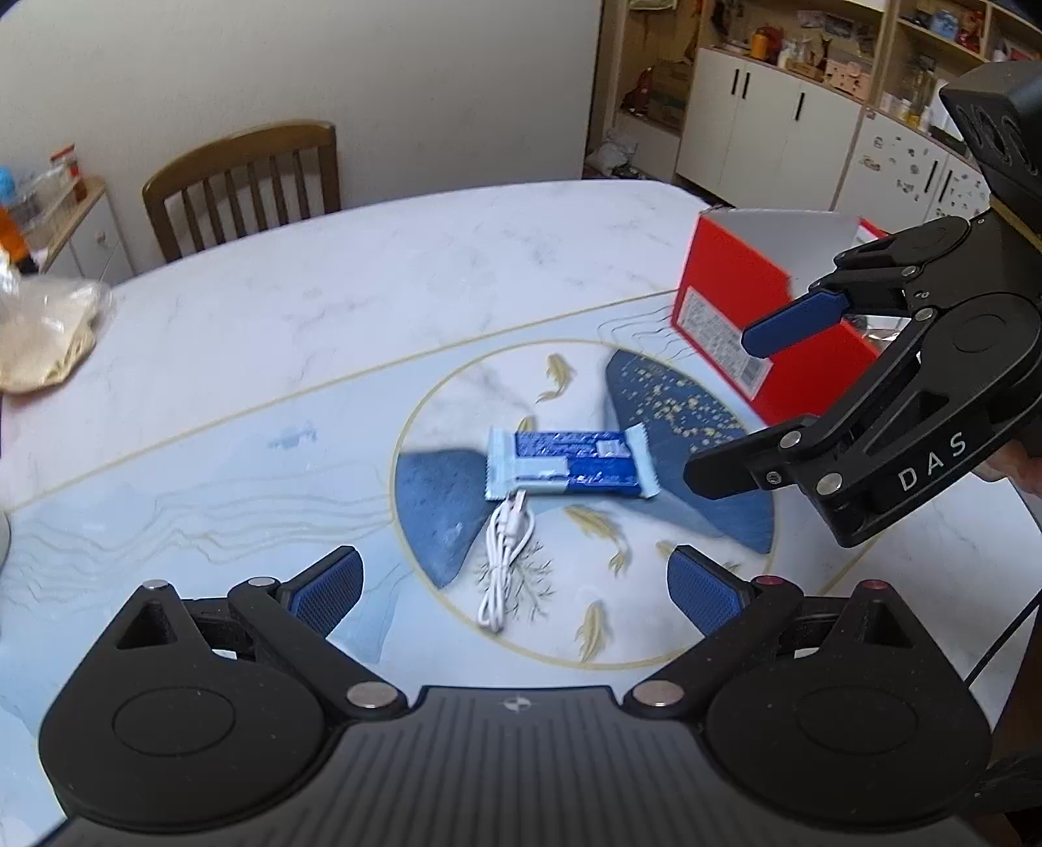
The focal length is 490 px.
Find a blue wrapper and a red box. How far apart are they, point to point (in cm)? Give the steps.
Blue wrapper: pixel (540, 462), depth ~ 28.2 cm
Red box: pixel (750, 260), depth ~ 29.7 cm
Gap across the image ~ 20.2 cm
Depth gap = 29.7 - 28.2 = 1.5 cm
Total distance = sqrt(gap across the image**2 + depth gap**2) = sqrt(20.2**2 + 1.5**2) = 20.3 cm
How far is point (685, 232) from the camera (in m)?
0.539
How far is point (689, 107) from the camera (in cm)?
204.0
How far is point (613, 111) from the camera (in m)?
2.537
